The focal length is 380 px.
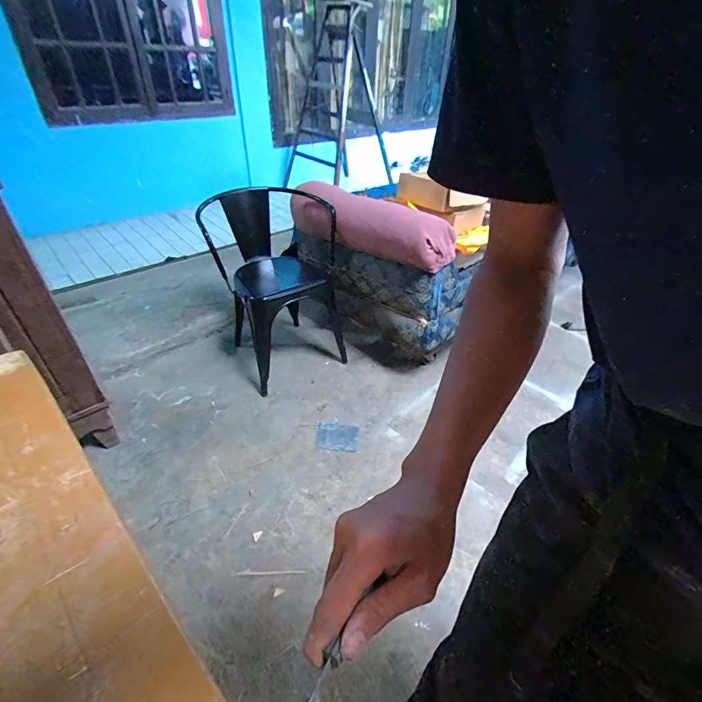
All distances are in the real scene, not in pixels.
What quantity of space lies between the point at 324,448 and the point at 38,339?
915 mm

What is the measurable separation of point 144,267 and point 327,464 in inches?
77.07

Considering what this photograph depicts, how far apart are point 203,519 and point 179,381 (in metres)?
0.69

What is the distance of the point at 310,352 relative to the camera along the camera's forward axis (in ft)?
5.79

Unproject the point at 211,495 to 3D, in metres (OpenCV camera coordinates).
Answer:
(-0.441, 0.455, 1.200)

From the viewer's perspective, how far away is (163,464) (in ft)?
4.20

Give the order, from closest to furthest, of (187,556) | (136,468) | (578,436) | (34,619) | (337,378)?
(34,619) < (578,436) < (187,556) < (136,468) < (337,378)

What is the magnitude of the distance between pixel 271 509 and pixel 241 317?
3.033 ft

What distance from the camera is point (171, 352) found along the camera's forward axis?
1.79 metres

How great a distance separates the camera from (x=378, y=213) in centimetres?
137.6

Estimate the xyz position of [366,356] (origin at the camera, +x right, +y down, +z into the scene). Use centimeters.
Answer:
(6.9, 2.6, 176.0)

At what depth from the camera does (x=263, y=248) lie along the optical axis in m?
1.68

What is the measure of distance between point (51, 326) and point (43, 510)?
983 mm

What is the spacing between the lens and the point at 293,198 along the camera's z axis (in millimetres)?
1644

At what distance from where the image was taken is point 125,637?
0.829ft

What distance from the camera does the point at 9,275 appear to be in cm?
94.8

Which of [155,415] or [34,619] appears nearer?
[34,619]

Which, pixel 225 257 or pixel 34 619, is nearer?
pixel 34 619

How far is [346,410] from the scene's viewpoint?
1.53 meters

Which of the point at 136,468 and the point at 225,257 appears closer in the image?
the point at 136,468

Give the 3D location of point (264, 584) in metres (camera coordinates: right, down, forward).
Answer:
(-0.225, 0.609, 0.991)

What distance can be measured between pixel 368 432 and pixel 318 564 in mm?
496

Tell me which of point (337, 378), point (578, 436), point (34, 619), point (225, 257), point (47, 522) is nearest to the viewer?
point (34, 619)
